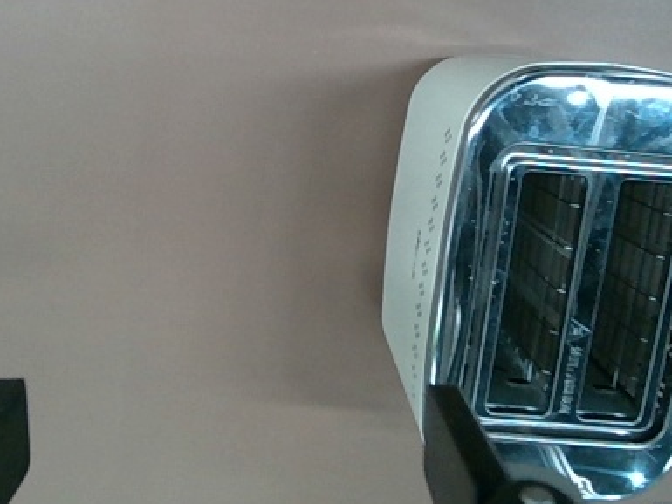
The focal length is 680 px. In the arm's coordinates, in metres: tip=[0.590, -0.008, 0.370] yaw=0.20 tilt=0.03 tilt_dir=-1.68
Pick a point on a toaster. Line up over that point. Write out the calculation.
Toaster: at (564, 192)
Going straight down, the gripper lands at: (263, 159)
Error right in the image ~ 0.169 m
Error up in the image ~ 0.005 m (as if seen from straight overhead; perspective puts the point's pixel below the landing spot)
Image right, in the arm's axes = (cos(yaw), sin(yaw)) = (cos(0.20), sin(0.20)) = (0.980, 0.199)
Image up, in the arm's axes = (-sin(yaw), cos(yaw)) = (-0.199, 0.980)
Move = error right * image right + error up * image up = 0.169 * (0.980, 0.199) + 0.005 * (-0.199, 0.980) = (0.165, 0.039) m
Target = tip + move = (0.590, -0.008) + (0.165, 0.039) = (0.755, 0.031) m
Length of the move = sqrt(0.165**2 + 0.039**2) = 0.170 m
Lined up before moving (within 0.02 m)? 0.170 >= 0.02, so no
